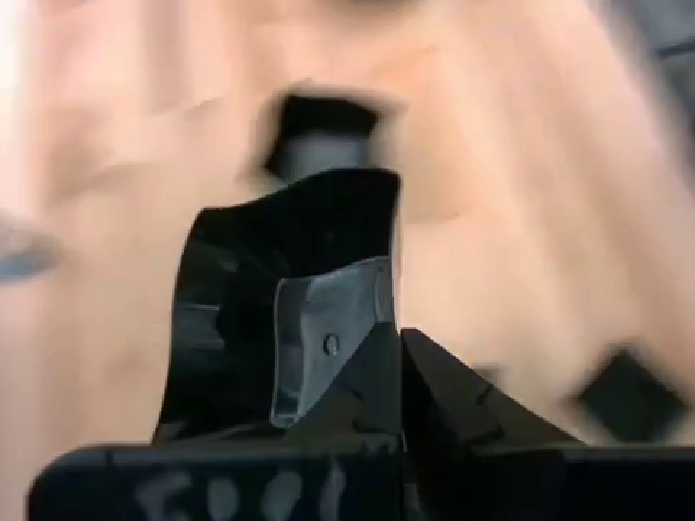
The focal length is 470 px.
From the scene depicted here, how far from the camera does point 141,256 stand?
1.124 ft

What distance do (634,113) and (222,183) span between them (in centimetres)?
33.8

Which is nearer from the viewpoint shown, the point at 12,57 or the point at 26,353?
the point at 26,353

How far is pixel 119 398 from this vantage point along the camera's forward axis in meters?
0.31

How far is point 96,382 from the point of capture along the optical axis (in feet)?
1.03

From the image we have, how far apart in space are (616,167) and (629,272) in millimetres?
88

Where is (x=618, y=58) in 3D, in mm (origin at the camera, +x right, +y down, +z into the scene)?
(235, -175, 397)

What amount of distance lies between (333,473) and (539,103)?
40.9 cm

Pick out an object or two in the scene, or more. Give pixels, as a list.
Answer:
- square plate [285,313]

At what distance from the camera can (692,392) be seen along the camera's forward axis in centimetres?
30.2

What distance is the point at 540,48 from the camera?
15.82 inches

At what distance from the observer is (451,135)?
14.70 inches

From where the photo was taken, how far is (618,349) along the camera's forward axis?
0.31 m

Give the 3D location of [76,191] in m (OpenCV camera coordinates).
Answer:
(-0.207, -0.052, 0.362)

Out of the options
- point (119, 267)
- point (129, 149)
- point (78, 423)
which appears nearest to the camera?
point (78, 423)

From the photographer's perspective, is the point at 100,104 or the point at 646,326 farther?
the point at 100,104

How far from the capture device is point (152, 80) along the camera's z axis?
396 mm

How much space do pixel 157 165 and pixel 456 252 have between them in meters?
0.24
